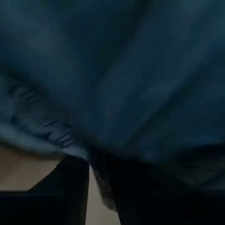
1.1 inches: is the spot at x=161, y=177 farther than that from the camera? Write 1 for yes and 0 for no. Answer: 1
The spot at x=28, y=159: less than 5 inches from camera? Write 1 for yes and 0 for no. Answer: 0
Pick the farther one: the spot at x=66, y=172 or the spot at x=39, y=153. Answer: The spot at x=39, y=153.
